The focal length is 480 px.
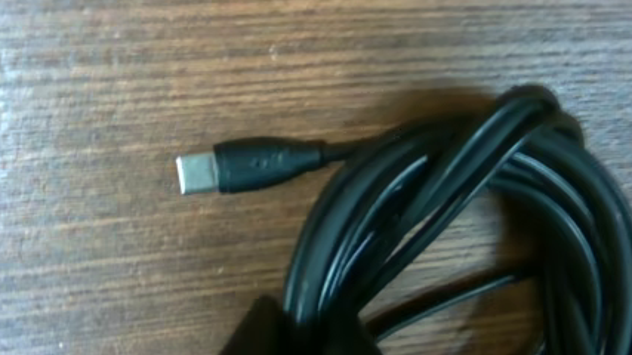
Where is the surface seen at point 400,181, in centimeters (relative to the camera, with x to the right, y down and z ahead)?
(1.7, 0.1, 9.6)

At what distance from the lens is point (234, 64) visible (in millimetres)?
98

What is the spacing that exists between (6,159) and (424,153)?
0.273 ft

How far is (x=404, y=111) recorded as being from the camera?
0.348ft

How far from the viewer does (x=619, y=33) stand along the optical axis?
112mm

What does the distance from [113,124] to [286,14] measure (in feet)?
0.138

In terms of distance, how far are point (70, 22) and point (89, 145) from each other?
0.080ft

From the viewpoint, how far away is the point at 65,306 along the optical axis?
10.1 centimetres

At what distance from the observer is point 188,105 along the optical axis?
0.098 meters

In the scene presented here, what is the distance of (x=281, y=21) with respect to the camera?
0.322ft

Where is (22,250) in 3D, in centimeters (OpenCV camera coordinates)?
(-6.0, 1.5, 9.8)

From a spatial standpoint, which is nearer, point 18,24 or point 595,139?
point 18,24

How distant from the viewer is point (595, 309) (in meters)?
0.108

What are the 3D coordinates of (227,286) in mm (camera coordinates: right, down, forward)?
(-20, 24, 106)

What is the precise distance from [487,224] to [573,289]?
23 millimetres

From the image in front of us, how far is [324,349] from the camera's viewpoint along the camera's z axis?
0.078 meters

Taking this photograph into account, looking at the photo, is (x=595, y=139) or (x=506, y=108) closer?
(x=506, y=108)

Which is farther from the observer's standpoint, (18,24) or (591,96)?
(591,96)

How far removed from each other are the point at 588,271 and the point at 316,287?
6.2 cm

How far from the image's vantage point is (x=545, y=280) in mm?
115

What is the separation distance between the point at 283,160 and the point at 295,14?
0.031 m
